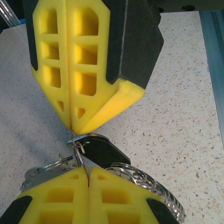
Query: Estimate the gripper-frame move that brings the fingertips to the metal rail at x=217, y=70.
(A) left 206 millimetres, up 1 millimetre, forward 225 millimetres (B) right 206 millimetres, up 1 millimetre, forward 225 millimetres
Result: (B)
